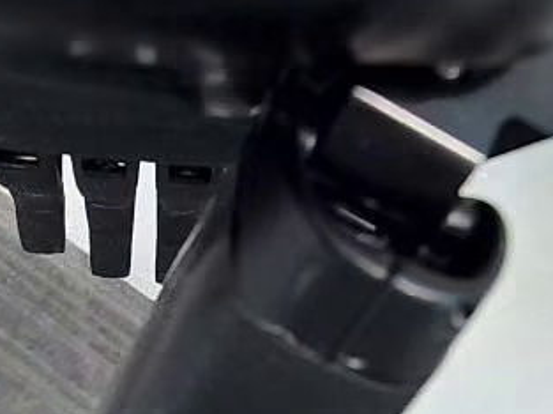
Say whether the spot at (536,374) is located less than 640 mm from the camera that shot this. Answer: Yep
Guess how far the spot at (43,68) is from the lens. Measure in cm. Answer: Somewhere near 5.2 cm.
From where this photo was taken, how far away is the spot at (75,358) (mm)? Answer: 534 mm from the camera.
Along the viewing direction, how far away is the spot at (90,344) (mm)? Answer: Somewhere near 548 mm.
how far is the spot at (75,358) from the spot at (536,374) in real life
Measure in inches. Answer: 16.7 in
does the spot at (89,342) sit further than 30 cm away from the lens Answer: Yep
